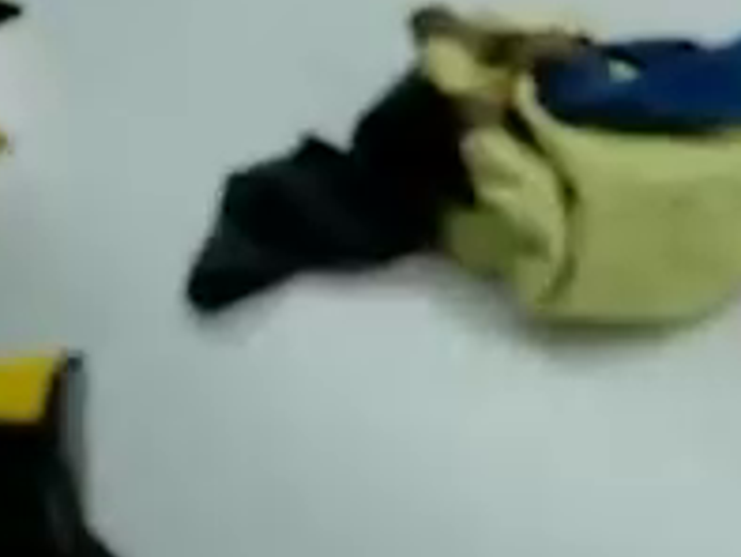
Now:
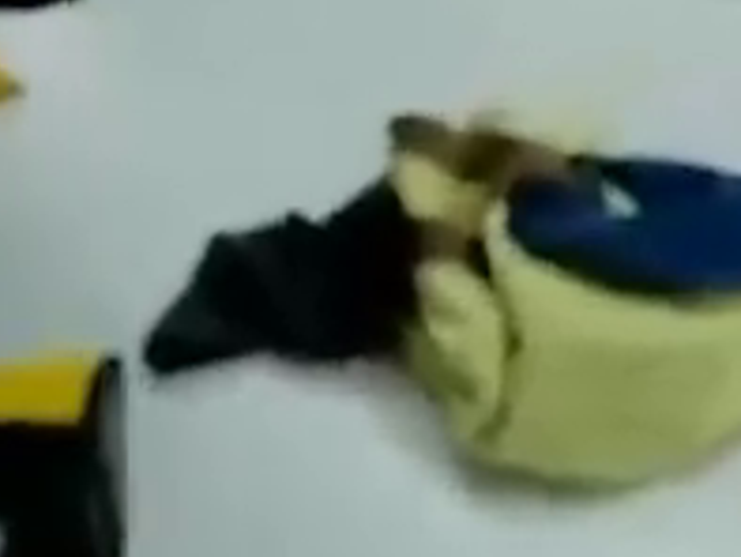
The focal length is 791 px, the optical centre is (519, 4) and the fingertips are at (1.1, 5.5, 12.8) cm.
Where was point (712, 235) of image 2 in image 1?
[721, 80]
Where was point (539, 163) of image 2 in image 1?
[550, 46]
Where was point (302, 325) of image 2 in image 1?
[346, 233]
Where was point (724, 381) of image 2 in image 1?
out of view
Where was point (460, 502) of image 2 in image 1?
[536, 358]
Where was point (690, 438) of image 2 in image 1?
[732, 267]
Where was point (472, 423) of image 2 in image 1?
[539, 281]
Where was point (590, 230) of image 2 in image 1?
[611, 90]
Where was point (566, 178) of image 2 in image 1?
[575, 56]
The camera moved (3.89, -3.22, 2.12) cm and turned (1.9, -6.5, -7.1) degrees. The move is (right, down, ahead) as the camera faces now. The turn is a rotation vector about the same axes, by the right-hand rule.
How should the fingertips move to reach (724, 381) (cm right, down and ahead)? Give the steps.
In image 1: out of view, so can't triangulate
Estimated depth ≈ 24.1 cm
Right of the camera ≈ 6.9 cm
Down from the camera ≈ 12.8 cm
Offset = (right, down, depth) - fingertips = (6.9, 12.8, 24.1) - (1.1, 5.5, 12.8) = (5.8, 7.3, 11.3) cm
Is that point where the fingertips would close? no
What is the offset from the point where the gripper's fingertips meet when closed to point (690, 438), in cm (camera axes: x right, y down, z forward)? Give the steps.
In image 1: (732, 267)
Lens distortion: large, but it mostly cancels out here
Without the rotation = (732, 267) rotated by (-1.9, 6.5, 7.1) degrees = (797, 338)
Shift in x = 797 - 690 = 107 px
Pixels from centre = 797 - 519 = 278 px
Depth = (focal length × move right - pixels from centre × move ahead) / shift = (791 × 3.89 - 278 × 2.12) / 107 = (3076.99 - 589.36) / 107 = 2487.63 / 107 = 23.2 cm
Right of the camera ≈ 5.7 cm
Down from the camera ≈ 14.5 cm
Offset = (right, down, depth) - fingertips = (5.7, 14.5, 23.2) - (1.1, 5.5, 12.8) = (4.6, 9.0, 10.4) cm
Is that point where the fingertips would close? no
